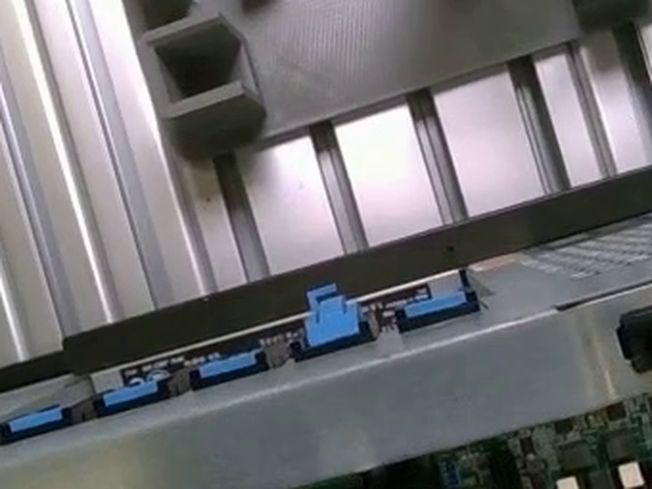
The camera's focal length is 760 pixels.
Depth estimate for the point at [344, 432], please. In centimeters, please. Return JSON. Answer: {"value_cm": 12.2}
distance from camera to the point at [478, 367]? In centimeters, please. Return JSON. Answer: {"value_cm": 12.0}
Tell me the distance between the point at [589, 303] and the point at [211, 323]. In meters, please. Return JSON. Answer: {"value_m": 0.196}
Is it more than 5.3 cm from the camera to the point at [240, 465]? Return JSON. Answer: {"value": true}
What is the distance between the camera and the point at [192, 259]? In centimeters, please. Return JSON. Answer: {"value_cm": 30.9}
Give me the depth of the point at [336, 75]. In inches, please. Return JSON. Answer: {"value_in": 11.7}
